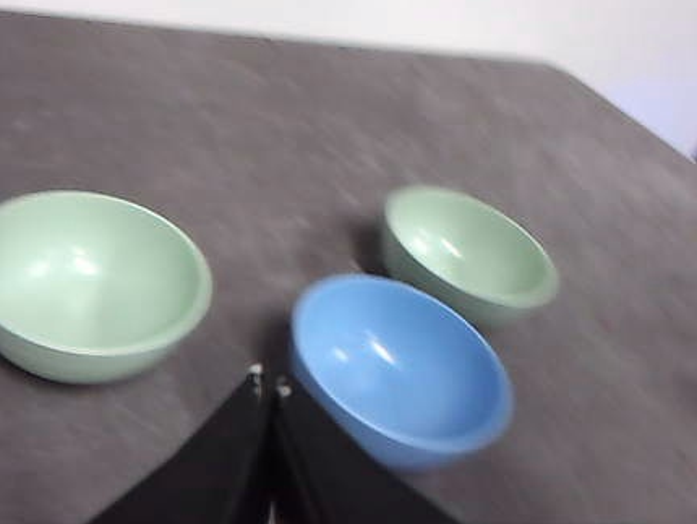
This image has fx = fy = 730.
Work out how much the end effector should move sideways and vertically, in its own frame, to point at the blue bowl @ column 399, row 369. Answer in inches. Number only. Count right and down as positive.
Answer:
[3.4, 7.1]
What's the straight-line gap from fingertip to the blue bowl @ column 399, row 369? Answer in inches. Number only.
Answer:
14.9
